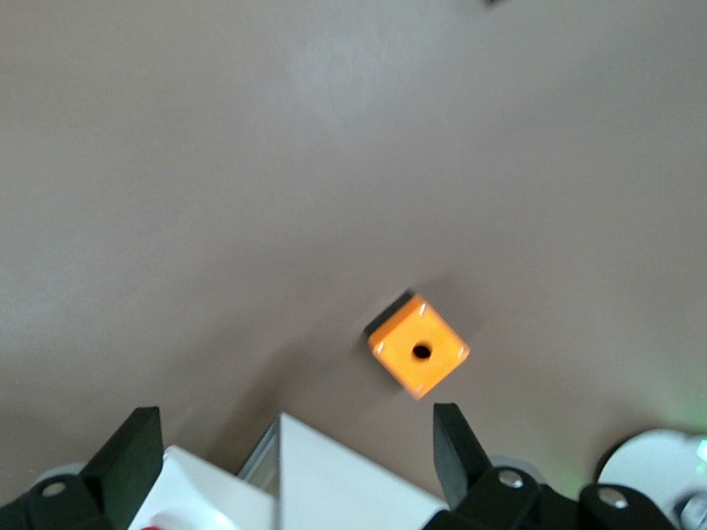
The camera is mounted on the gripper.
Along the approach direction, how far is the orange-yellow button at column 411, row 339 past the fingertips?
305 millimetres

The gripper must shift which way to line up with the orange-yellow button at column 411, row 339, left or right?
Right

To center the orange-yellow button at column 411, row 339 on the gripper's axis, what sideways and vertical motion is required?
Right 100 millimetres and down 73 millimetres

